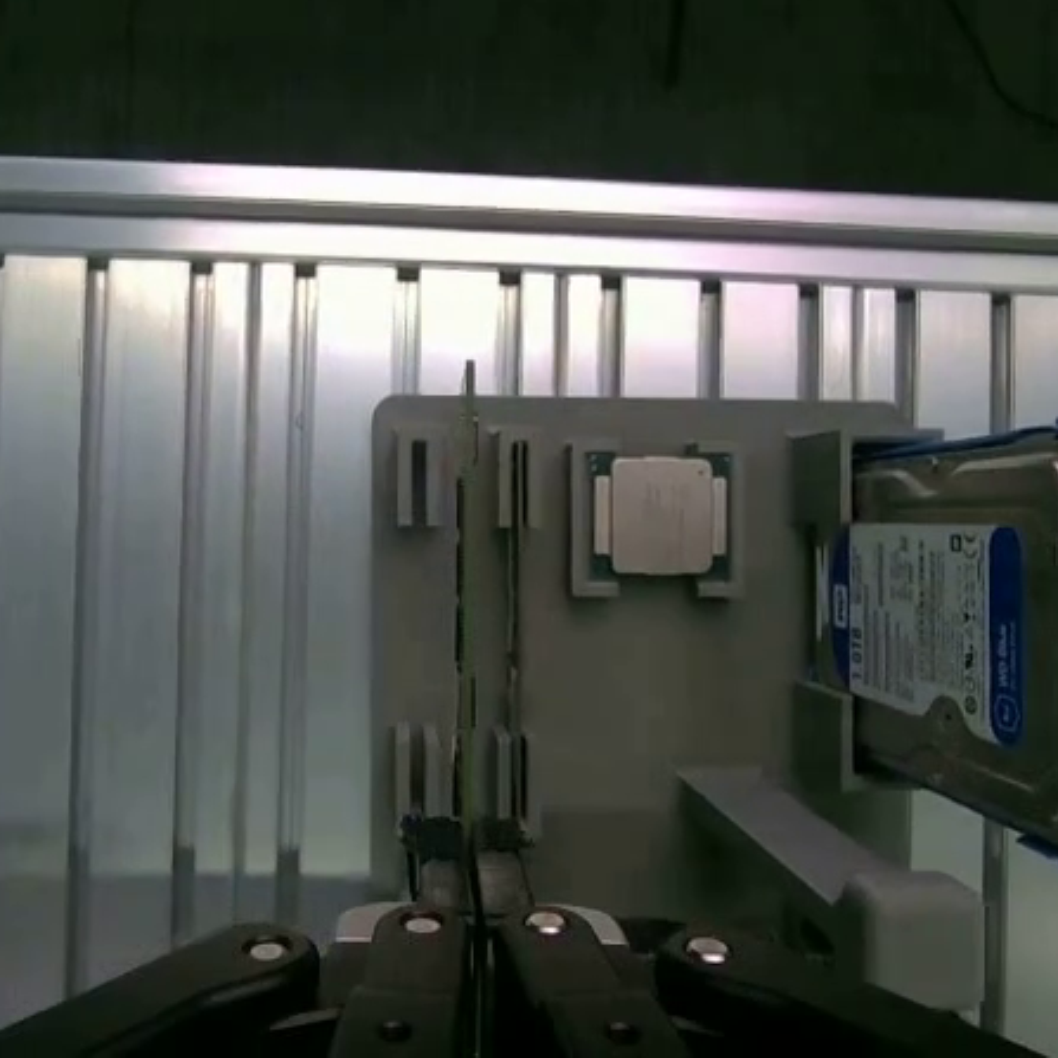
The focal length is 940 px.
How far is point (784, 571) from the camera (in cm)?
35.7
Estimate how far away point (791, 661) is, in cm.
35.6
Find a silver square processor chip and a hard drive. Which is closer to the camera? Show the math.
Silver square processor chip: at (666, 514), depth ≈ 34.1 cm
Hard drive: at (1002, 621), depth ≈ 24.7 cm
Comparison: 24.7 < 34.1
Answer: hard drive
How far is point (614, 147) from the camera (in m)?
1.214
